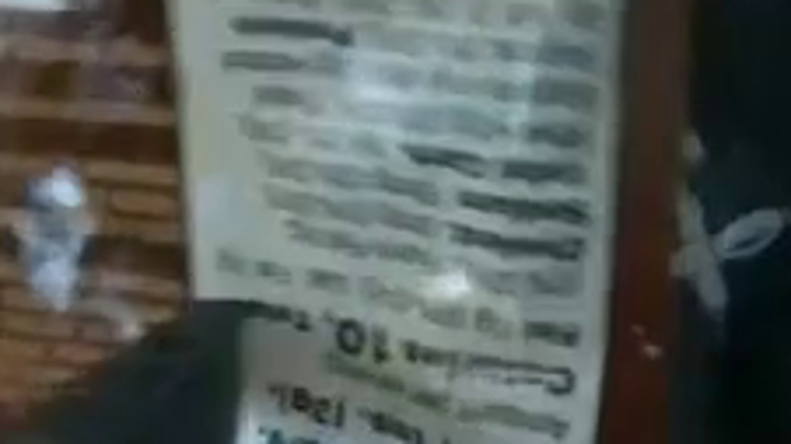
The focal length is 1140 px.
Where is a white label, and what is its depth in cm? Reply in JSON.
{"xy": [379, 173], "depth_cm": 9.9}
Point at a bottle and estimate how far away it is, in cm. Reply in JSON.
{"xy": [330, 33], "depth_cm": 10.0}
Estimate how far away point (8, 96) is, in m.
0.112
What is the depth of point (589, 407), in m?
0.097
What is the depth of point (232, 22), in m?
0.103
